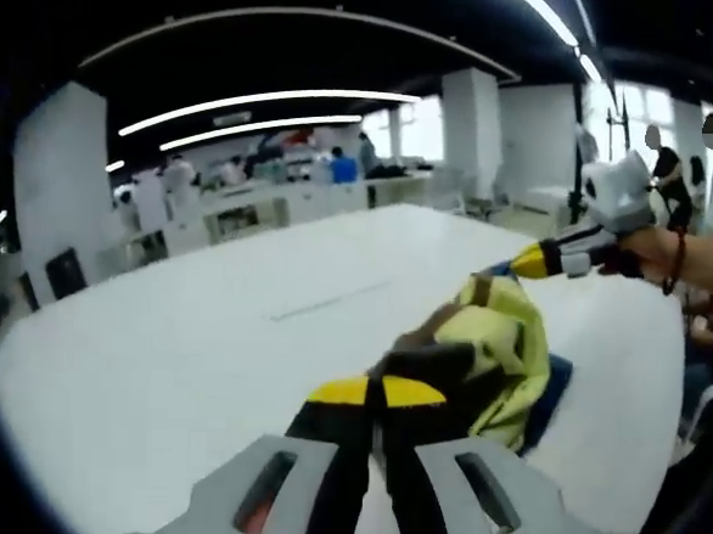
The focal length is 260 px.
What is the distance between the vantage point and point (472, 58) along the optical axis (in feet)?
9.643

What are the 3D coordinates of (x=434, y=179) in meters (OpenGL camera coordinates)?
(0.753, 0.853, -2.331)

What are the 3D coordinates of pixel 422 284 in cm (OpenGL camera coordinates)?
(12.6, -3.2, -48.1)

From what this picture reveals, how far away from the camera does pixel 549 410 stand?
182 millimetres

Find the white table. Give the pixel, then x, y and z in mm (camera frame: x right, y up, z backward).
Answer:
(192, 346), at (-274, -130, -354)

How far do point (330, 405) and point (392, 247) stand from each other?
613mm

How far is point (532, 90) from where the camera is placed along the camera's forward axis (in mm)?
3039

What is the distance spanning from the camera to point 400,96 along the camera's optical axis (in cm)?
480.4

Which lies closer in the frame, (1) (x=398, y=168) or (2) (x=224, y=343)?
(2) (x=224, y=343)

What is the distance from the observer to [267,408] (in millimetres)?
251

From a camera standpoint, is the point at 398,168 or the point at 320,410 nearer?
the point at 320,410

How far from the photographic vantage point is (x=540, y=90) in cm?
290.2

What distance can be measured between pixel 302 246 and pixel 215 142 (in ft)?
19.649

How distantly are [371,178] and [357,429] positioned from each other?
277.6 cm

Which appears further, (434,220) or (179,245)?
(179,245)

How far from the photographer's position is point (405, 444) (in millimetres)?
63

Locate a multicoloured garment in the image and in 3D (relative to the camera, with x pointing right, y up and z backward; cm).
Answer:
(490, 352), at (8.6, -5.6, -14.5)

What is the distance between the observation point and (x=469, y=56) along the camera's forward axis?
2894 mm

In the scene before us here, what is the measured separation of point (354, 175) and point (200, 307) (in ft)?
7.605
